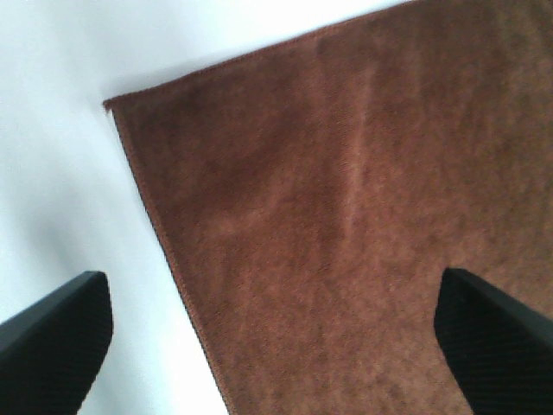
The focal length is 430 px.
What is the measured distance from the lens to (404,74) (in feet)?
0.87

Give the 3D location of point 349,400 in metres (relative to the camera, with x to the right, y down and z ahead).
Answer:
(0.047, 0.133, 0.269)

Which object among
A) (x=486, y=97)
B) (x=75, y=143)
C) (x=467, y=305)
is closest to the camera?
(x=467, y=305)

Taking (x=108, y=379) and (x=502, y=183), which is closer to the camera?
(x=108, y=379)

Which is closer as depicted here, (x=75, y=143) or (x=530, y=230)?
(x=75, y=143)

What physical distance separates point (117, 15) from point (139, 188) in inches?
3.38

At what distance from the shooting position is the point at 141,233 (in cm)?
22.4

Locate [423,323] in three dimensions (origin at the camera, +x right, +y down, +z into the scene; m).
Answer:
(0.098, 0.089, 0.283)

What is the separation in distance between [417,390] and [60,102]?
0.28 meters

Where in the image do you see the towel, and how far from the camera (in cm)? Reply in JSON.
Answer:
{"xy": [346, 225], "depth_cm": 26.0}

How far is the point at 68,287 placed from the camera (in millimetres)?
104

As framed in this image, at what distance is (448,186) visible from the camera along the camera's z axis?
0.924 feet

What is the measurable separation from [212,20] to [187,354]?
18.1 cm

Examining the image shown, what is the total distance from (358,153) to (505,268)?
142 millimetres

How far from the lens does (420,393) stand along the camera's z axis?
0.29 meters

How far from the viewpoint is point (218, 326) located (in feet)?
0.79

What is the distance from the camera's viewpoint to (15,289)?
0.21m

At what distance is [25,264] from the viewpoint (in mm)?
208
